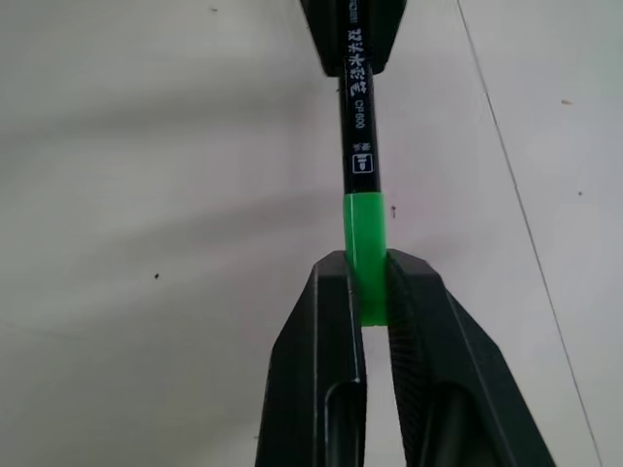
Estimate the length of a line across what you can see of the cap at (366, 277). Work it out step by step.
True size ≈ 3.3 cm
Endpoints: (363, 192), (369, 324)
Size in the image = √((369 − 363)² + (324 − 192)²) = 132 px
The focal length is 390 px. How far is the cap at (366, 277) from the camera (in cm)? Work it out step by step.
Distance from the camera = focal length × true size / size in the image = 390 × 3.3 / 132 = 9.8 cm
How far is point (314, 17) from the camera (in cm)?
10.8
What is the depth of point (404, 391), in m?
0.072
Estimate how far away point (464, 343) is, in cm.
6.4
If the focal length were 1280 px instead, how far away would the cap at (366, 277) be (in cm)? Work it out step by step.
Distance from the camera = focal length × true size / size in the image = 1280 × 3.3 / 132 = 32.0 cm
